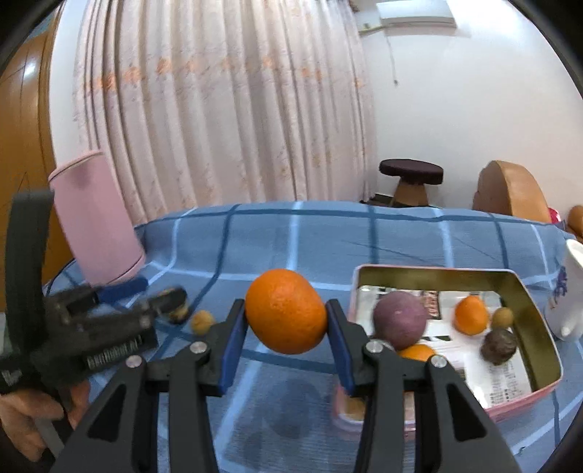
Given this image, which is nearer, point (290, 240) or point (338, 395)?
point (338, 395)

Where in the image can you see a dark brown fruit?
(499, 345)

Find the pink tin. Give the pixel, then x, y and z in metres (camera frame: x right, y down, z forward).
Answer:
(437, 271), at (0.154, 0.022, 0.186)

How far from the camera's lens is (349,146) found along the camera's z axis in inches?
72.74

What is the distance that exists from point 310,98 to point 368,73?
1096mm

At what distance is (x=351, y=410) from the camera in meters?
0.126

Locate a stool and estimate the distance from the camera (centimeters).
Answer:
(412, 174), 157.7 centimeters

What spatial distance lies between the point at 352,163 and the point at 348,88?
74.3cm

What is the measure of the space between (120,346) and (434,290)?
0.275 meters

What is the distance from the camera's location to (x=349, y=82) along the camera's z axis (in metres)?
1.576

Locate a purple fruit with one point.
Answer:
[399,324]

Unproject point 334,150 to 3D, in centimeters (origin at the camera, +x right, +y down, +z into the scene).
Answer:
(41.8, -83.4, 171.7)

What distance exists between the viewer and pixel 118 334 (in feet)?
0.298

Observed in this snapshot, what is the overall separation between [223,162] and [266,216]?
935mm

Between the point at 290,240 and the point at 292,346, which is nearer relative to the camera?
the point at 292,346

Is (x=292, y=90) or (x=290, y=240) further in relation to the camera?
(x=292, y=90)

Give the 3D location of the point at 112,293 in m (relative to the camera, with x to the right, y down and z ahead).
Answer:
(-0.162, 0.042, 0.163)

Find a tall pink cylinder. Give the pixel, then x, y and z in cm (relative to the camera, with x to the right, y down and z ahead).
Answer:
[95, 218], at (-29.6, -4.8, 25.4)

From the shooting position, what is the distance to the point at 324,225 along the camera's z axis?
0.956 ft

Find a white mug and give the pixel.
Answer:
(568,291)

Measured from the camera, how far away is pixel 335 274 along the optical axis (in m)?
0.263

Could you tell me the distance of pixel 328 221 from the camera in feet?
0.957

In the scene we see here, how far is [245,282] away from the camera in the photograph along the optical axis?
0.277 m
